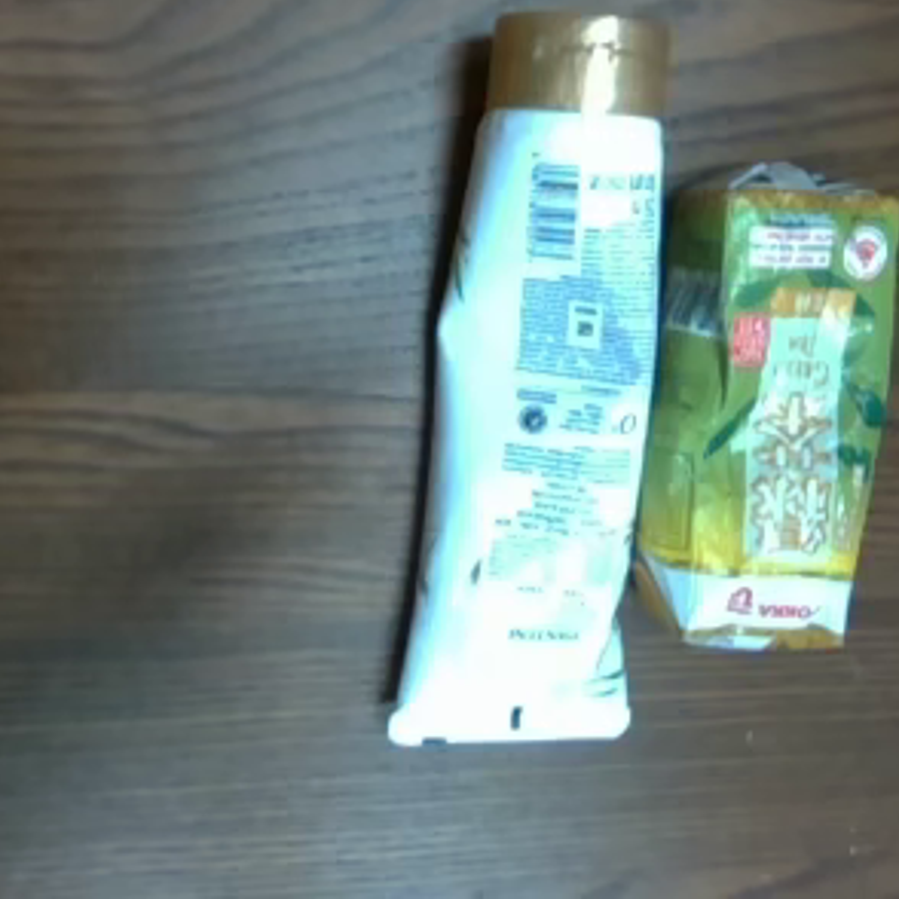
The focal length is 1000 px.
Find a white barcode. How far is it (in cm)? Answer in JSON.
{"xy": [558, 178], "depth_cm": 25.7}
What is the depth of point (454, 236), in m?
0.29
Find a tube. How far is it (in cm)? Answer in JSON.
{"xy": [512, 680], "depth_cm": 28.7}
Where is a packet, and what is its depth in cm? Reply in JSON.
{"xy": [769, 414], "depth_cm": 25.9}
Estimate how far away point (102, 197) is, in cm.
27.7
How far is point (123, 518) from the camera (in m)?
0.29
